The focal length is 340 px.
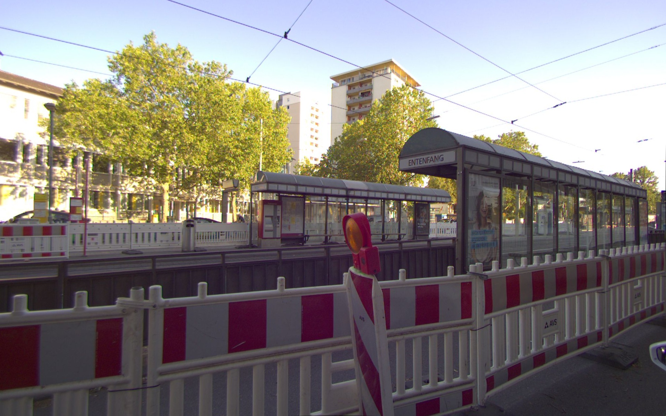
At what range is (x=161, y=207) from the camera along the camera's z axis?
34.1 meters

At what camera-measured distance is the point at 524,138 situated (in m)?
69.4

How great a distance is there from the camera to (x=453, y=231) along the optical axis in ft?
20.9

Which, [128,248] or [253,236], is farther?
[253,236]

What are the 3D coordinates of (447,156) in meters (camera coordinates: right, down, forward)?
(2.16, -1.00, 6.56)

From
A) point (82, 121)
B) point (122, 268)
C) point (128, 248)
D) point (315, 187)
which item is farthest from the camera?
point (82, 121)

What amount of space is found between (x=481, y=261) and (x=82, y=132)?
33.4 metres

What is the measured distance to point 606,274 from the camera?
372 cm

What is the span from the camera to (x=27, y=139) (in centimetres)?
3039

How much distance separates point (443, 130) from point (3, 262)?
6557mm

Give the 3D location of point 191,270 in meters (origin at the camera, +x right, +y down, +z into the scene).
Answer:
(-3.75, 1.50, 8.91)

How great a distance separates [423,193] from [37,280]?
1636 centimetres

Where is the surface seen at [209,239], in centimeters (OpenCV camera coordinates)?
(-510, 113, 1381)

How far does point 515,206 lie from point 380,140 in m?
35.5

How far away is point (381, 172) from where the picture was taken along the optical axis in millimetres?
44110

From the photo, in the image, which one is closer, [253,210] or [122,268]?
[122,268]

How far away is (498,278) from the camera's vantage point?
292 inches

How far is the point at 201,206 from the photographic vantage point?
46.9 meters

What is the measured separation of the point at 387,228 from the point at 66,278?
15.3 m

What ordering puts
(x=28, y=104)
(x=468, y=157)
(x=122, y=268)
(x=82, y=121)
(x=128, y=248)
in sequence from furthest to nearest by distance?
(x=28, y=104), (x=82, y=121), (x=128, y=248), (x=122, y=268), (x=468, y=157)

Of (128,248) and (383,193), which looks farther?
(383,193)

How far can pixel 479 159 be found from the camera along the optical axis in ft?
22.3

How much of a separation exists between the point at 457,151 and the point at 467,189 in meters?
0.72
